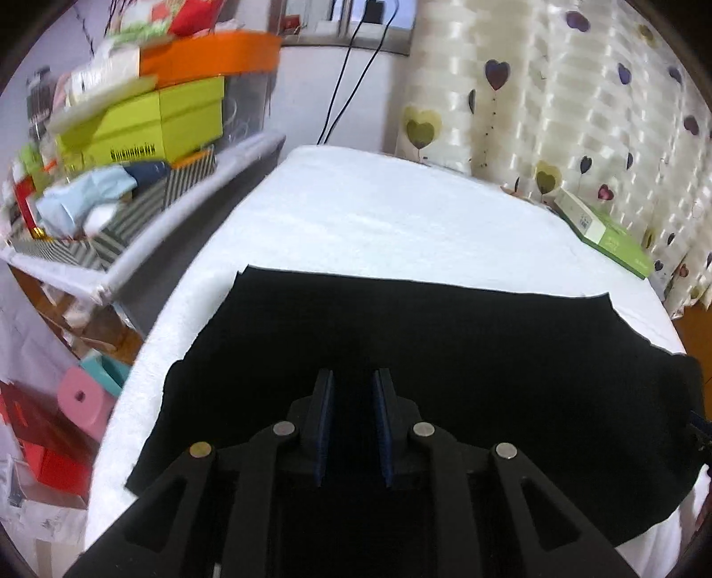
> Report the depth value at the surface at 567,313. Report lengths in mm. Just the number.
174
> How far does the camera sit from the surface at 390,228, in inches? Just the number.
9.0
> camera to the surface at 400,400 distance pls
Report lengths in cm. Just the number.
9.2
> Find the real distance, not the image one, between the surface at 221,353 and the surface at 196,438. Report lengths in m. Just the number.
0.044
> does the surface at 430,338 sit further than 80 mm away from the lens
Yep
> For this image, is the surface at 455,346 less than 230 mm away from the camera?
Yep
